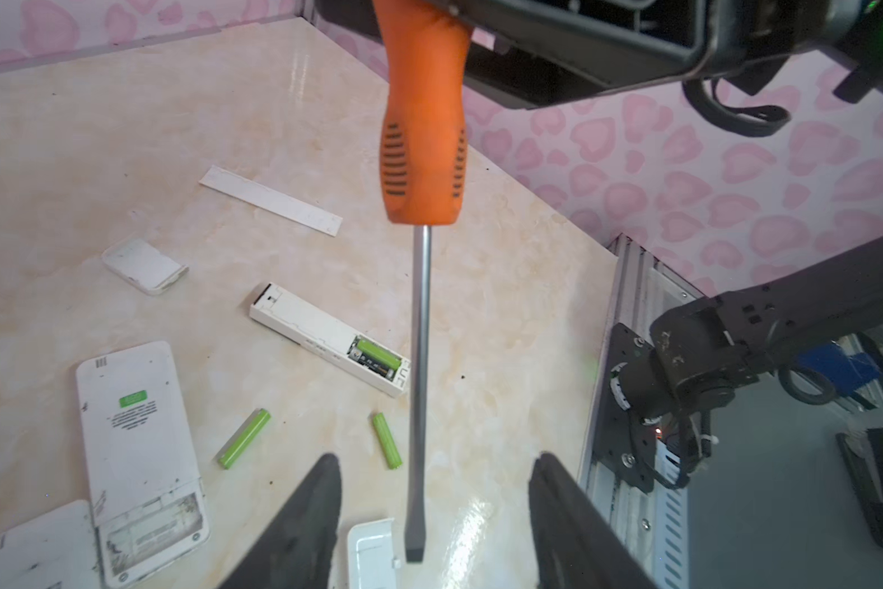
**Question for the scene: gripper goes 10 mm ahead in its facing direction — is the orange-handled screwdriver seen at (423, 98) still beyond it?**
Yes

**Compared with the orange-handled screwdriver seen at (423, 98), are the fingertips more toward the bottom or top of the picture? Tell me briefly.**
The fingertips are nearer the bottom of the picture than the orange-handled screwdriver seen at (423, 98).

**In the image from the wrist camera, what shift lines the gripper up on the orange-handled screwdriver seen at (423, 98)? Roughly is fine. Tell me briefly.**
The offset is 2 mm to the left and 80 mm up.

